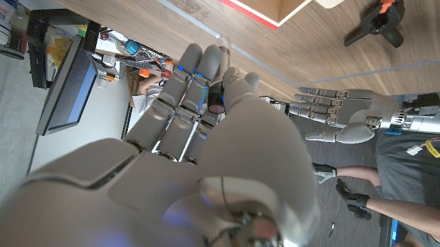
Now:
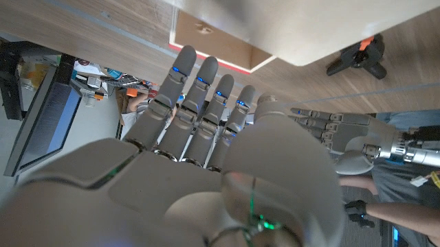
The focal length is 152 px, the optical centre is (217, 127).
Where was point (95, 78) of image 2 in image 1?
[110, 56]
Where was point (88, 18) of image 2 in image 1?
out of view
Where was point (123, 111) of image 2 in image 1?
[133, 93]
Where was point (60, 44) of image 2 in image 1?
[90, 10]
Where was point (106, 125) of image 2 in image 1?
[116, 108]
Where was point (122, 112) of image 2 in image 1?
[132, 94]
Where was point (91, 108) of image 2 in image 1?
[103, 90]
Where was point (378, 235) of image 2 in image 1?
[377, 226]
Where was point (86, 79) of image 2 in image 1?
[101, 58]
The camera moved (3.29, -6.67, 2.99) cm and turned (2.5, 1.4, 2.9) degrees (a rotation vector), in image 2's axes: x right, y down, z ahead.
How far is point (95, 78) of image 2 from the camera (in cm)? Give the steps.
Same point in image 1: (110, 56)
Lens distortion: small, but non-square pixels can throw off triangulation
Depth ≈ 103.7 cm
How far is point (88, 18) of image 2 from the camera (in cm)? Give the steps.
Same point in image 1: out of view, so can't triangulate
Depth ≈ 29.8 cm
